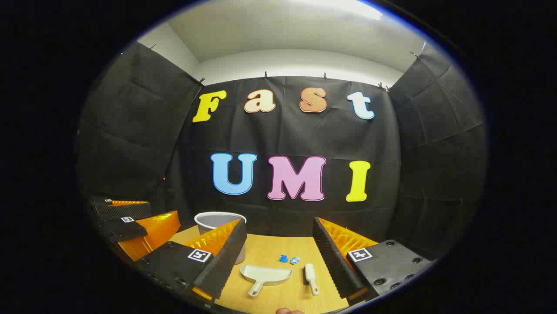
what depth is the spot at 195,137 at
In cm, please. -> 92.7 centimeters.
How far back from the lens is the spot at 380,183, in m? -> 0.801 meters.
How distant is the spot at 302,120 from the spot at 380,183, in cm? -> 76.3 centimeters.
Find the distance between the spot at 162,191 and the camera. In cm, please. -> 72.9 centimeters.
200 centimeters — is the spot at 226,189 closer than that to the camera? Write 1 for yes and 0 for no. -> 1
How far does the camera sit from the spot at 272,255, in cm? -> 59.8 centimeters.
